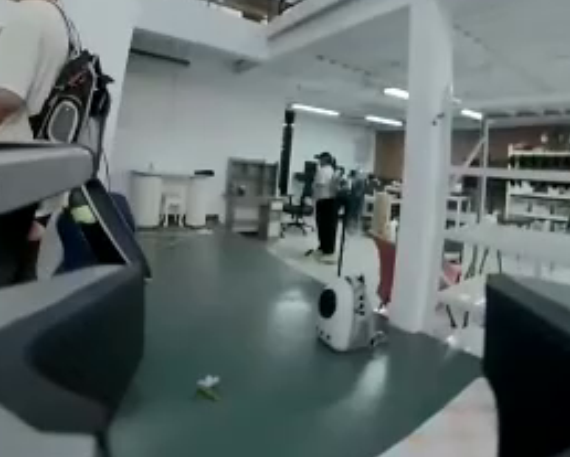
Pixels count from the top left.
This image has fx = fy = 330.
Does the point at (416, 96) appear deeper in the image than the point at (462, 49)? Write 1 for yes and 0 for no.
Answer:
0
I need the actual distance from the point at (264, 369) to the point at (204, 213), not the on-screen one.
Answer:
Around 11.6 feet, point to point.
Give the depth of the point at (507, 14) relative to the camera.
Answer:
It's 7.1 feet away.
what is distance between the point at (416, 96) and the point at (259, 389)
Answer:
~6.4 feet
Checking: how far is the point at (199, 9) from the point at (462, 49)?
Answer:
Approximately 10.4 feet.
So how far away from us is the point at (199, 9) in this picture?
Answer:
Looks like 10.6 feet.
Tell me how far into the scene the point at (264, 369) sits, measured from the camera.
Answer:
About 6.2 feet.
